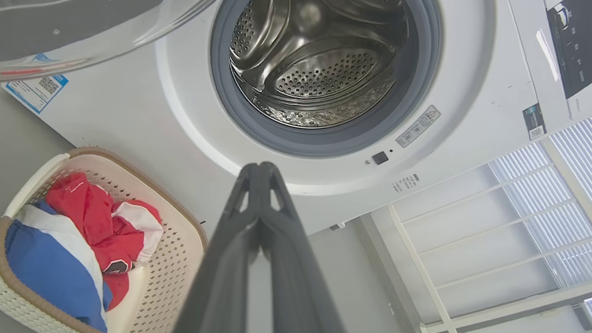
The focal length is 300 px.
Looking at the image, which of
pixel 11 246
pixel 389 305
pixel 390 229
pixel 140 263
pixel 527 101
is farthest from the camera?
pixel 390 229

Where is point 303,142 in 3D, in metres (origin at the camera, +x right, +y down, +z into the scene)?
(0.012, -0.045, 0.556)

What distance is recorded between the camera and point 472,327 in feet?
5.925

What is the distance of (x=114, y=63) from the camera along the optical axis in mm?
427

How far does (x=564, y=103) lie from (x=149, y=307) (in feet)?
2.536

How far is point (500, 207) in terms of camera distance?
1789mm

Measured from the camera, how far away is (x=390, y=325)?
1.648m

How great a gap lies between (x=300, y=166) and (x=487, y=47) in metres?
0.345

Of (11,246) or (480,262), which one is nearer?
(11,246)

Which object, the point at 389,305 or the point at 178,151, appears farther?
the point at 389,305

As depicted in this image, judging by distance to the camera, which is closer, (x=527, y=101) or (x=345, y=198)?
(x=527, y=101)

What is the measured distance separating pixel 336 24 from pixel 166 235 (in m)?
0.656

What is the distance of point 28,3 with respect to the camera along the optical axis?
0.214 m

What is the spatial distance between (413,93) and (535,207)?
1694 mm

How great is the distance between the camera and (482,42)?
1.394 feet

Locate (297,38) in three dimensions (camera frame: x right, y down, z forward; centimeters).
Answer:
(0.4, -34.9, 79.7)

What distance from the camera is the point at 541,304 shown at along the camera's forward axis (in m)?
1.648

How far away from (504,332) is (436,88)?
6.185ft

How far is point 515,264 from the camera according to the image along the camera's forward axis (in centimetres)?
170.6

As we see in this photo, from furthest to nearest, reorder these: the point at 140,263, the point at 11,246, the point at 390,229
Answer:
the point at 390,229 → the point at 140,263 → the point at 11,246

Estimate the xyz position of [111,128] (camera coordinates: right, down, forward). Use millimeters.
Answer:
(-331, -68, 501)

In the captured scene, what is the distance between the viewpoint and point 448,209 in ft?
6.285

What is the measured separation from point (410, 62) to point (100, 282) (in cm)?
55.3
